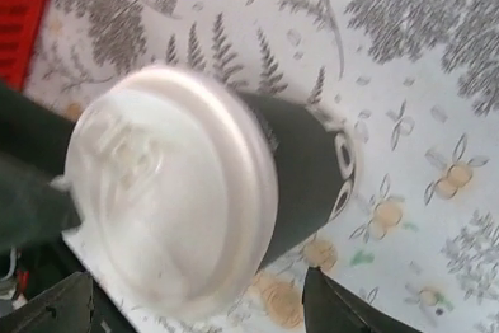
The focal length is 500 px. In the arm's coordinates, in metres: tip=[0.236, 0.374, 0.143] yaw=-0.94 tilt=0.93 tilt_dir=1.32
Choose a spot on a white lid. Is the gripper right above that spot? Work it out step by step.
White lid: pixel (172, 179)
Spot straight below the gripper: (221, 275)
Gap right in the image ≈ -0.020 m
Gap up in the image ≈ 0.029 m
Image right, in the arm's axes = (cos(yaw), sin(yaw)) = (cos(-0.94), sin(-0.94)) = (0.590, -0.808)
Image up, in the arm's axes = (-sin(yaw), cos(yaw)) = (0.808, 0.590)
Move = gap right * image right + gap up * image up = -0.020 * (0.590, -0.808) + 0.029 * (0.808, 0.590) = (0.012, 0.033) m
Goal = tip + move = (0.236, 0.374) + (0.012, 0.033) = (0.248, 0.407) m
Distance to move = sqrt(0.012^2 + 0.033^2) = 0.035 m
Lined up (within 0.02 m)? 0.035 >= 0.02, so no
